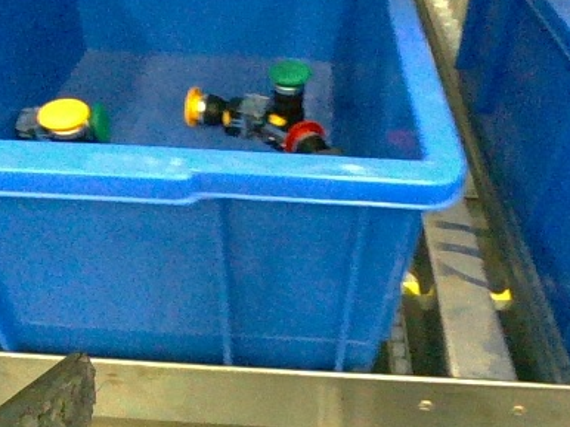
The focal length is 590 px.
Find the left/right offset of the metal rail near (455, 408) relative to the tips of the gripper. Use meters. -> The left/right gap between the gripper fingers and the metal rail near (455, 408) measures 0.093 meters right.
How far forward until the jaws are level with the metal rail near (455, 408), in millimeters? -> In the gripper's forward direction, the gap from the tips to the metal rail near (455, 408) measures 169 millimeters.
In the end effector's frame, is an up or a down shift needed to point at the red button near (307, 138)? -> In the end effector's frame, pointing straight at the red button near (307, 138) requires the gripper to move down.
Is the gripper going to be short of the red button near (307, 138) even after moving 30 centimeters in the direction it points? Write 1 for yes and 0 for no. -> 1
